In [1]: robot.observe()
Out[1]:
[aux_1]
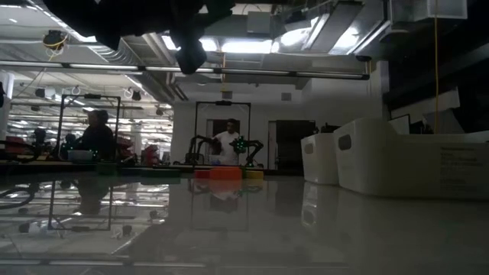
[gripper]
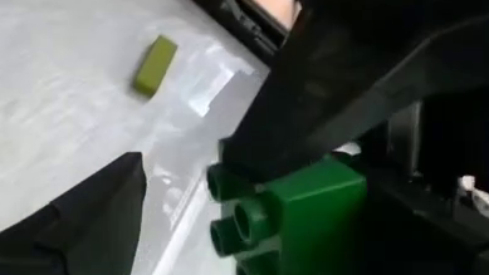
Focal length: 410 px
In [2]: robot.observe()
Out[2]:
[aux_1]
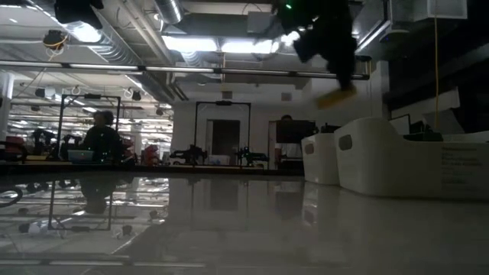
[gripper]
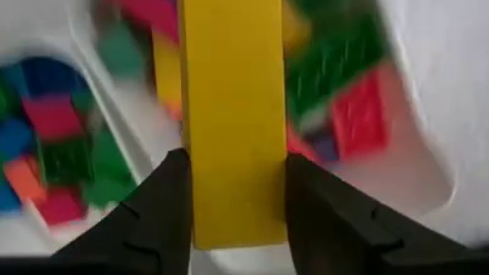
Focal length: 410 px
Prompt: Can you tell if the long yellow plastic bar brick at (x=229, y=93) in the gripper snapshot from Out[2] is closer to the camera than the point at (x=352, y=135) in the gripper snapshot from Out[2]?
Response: yes

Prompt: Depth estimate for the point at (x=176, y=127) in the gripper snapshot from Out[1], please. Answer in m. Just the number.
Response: 0.401

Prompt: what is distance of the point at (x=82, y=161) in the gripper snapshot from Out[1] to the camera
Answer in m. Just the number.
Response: 0.325

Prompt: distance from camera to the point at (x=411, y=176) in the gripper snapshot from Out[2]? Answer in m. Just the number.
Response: 0.253

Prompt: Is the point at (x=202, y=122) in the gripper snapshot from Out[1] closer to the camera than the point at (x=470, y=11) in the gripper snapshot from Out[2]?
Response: no

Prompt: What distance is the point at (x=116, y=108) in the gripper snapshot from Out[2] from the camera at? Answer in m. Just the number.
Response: 0.198

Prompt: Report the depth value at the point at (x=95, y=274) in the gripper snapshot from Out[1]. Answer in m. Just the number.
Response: 0.071

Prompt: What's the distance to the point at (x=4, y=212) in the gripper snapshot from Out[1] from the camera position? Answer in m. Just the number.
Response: 0.272

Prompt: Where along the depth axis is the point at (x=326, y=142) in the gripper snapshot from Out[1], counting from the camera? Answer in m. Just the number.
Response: 0.093

